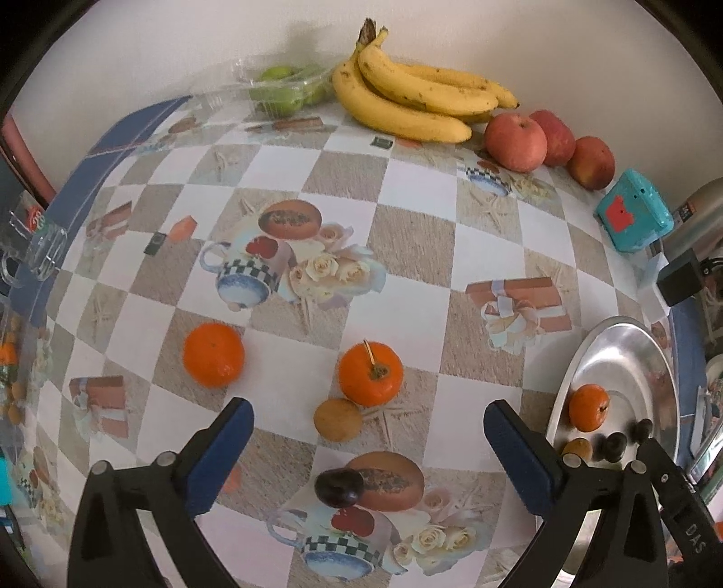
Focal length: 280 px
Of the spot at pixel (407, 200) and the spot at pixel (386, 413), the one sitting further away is the spot at pixel (407, 200).
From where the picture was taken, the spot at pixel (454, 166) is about 236 millimeters away.
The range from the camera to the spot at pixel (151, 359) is 162 millimeters.
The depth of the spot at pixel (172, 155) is 228 millimeters.
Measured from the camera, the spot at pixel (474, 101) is 205 millimeters away.
